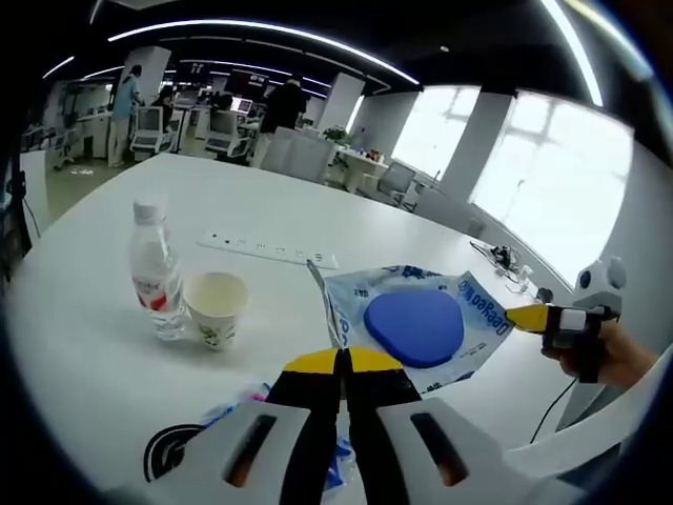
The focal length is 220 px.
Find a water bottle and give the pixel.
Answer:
[155, 267]

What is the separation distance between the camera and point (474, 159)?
2.306m

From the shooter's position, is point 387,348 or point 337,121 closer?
point 387,348

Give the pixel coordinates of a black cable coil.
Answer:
(174, 452)

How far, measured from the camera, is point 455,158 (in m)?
2.605

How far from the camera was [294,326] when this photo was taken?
30.6 centimetres

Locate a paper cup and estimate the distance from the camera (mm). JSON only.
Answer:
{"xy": [215, 307], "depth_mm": 189}

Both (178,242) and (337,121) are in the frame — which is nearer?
(178,242)

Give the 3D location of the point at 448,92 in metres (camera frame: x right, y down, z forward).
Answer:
(1.803, -2.719, 2.791)

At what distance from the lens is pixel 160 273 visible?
14.7cm

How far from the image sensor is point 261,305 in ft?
1.027

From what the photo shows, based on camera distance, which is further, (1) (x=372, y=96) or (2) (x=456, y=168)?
(1) (x=372, y=96)

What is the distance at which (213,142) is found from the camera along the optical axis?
2120 millimetres

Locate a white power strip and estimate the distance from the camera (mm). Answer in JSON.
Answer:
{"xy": [269, 251], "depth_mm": 431}

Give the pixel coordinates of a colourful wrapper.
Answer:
(247, 397)

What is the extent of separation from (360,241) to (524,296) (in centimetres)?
94.8

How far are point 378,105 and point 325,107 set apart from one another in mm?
1411

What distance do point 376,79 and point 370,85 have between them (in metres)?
0.572

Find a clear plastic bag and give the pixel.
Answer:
(422,322)

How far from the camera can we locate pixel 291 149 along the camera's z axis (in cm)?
140.5

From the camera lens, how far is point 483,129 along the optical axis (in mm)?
2162

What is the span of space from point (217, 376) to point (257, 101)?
133.98 inches

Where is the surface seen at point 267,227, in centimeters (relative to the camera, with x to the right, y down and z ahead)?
(-17.9, -5.3, 50.1)
